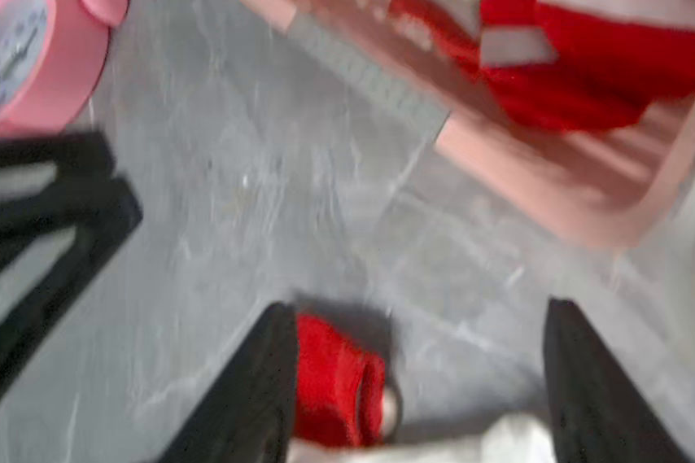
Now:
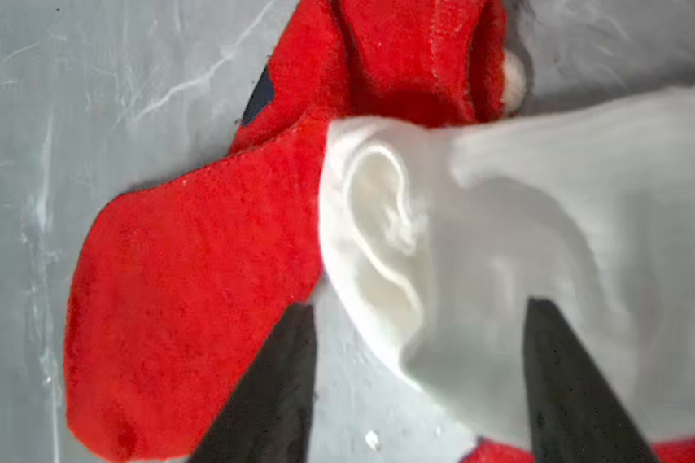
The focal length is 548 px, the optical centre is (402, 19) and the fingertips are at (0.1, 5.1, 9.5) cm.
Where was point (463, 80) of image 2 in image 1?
[354, 416]
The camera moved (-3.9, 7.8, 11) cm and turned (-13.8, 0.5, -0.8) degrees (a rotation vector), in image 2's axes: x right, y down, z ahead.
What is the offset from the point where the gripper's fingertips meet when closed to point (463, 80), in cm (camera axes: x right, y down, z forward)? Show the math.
In image 1: (354, 416)
Lens distortion: small, but non-square pixels can throw off triangulation
Estimated depth ≈ 14.1 cm
Right of the camera = (x - centre x) × depth / focal length = (463 - 402) × 14.1 / 548 = 1.6 cm
Down from the camera = (y - centre y) × depth / focal length = (80 - 19) × 14.1 / 548 = 1.6 cm
Offset = (right, down, depth) - fingertips = (1.6, 1.6, 14.1) - (0.1, 5.1, 9.5) = (1.5, -3.5, 4.6) cm
Between the fingers? no
